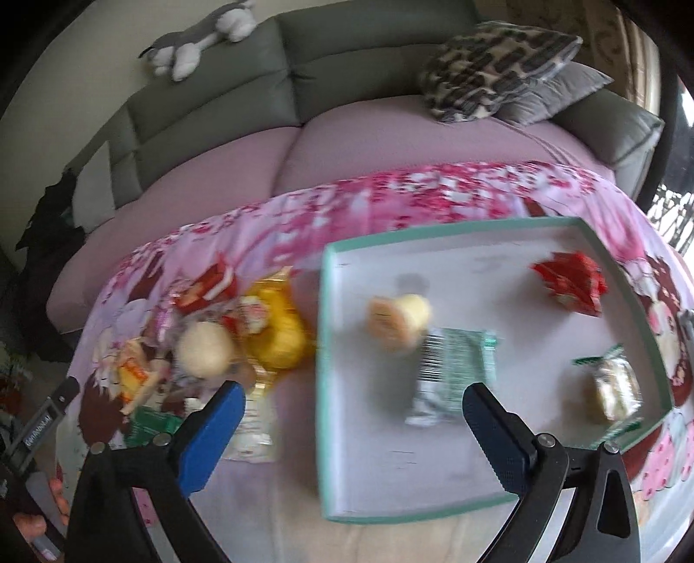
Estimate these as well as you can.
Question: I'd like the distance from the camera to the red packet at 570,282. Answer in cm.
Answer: 15.5

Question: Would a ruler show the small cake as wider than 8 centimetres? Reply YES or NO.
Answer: NO

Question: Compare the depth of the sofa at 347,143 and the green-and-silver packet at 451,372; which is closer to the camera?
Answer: green-and-silver packet

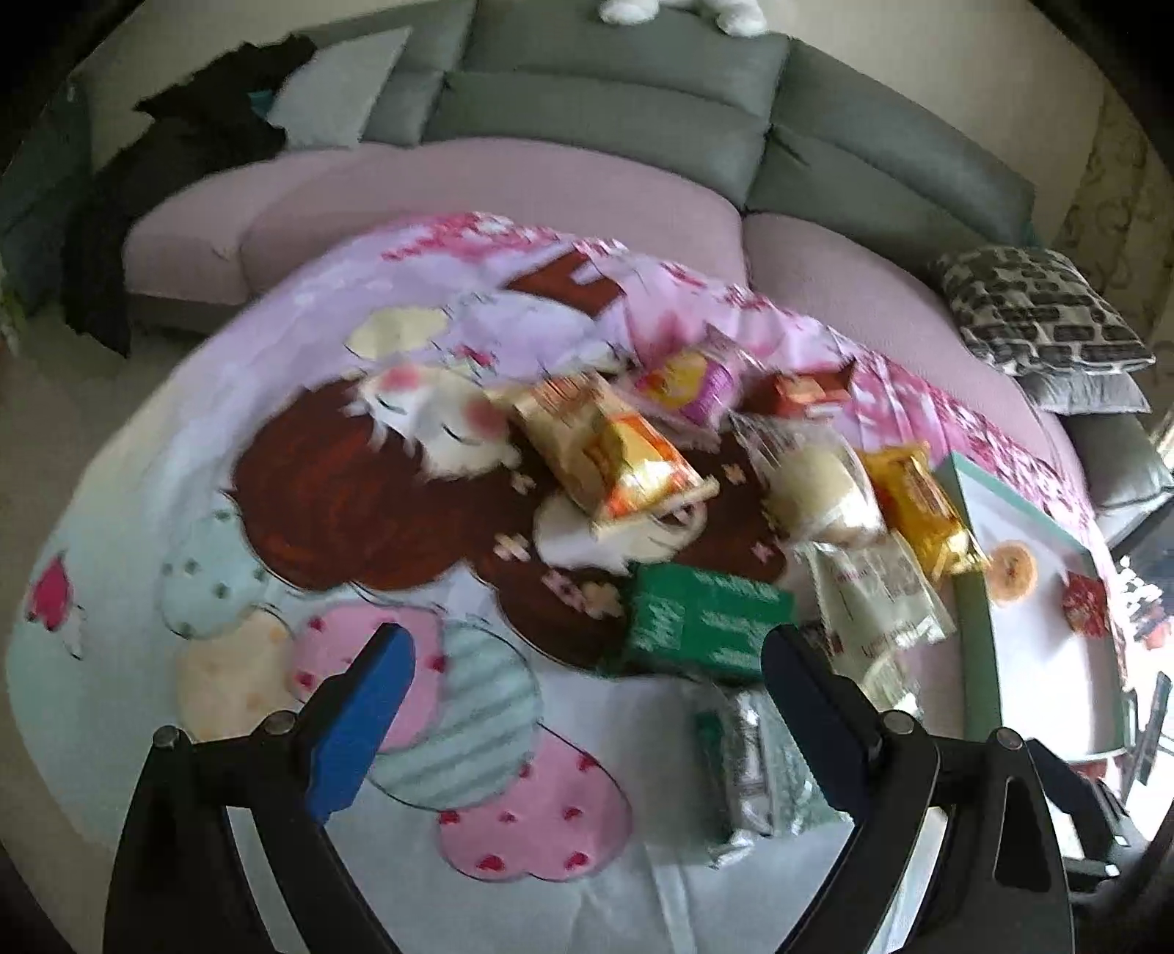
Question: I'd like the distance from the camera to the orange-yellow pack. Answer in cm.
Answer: 18.2

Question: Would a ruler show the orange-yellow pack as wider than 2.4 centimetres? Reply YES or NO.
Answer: YES

